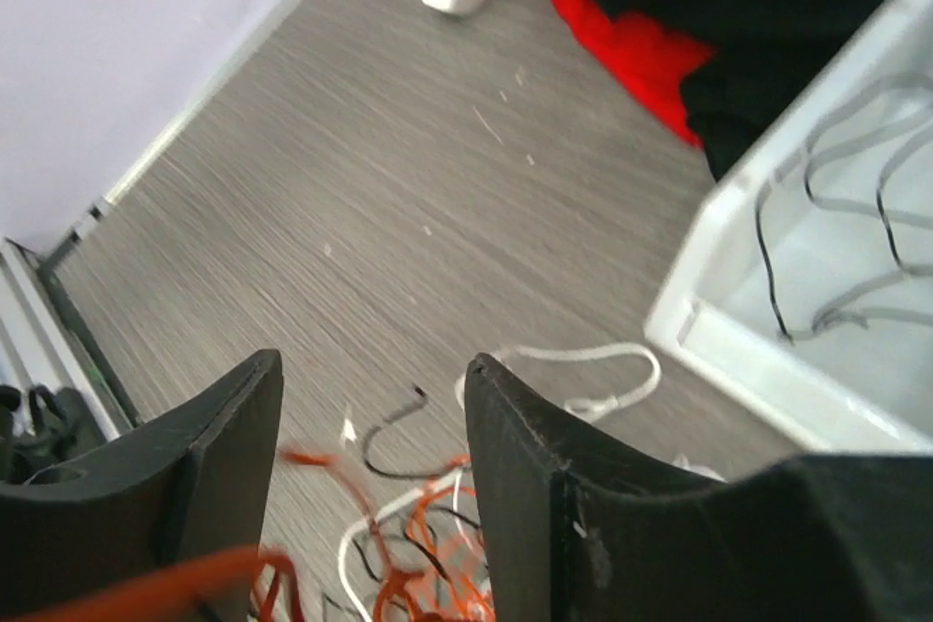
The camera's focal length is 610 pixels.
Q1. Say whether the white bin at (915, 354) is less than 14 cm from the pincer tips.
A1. No.

